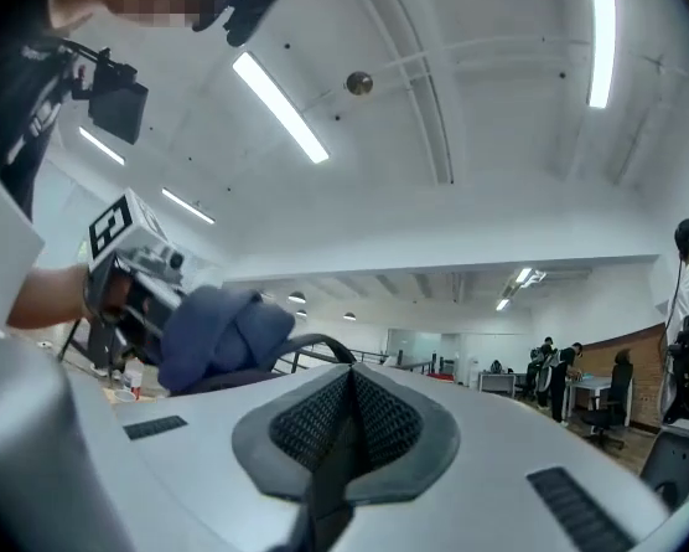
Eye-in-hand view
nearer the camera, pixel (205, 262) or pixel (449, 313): Pixel (205, 262).
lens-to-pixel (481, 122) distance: 1.43 meters.
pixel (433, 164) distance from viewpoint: 2.06 meters.
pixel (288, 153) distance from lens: 2.58 meters.
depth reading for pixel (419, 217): 2.33 meters.
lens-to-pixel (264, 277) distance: 3.66 meters.
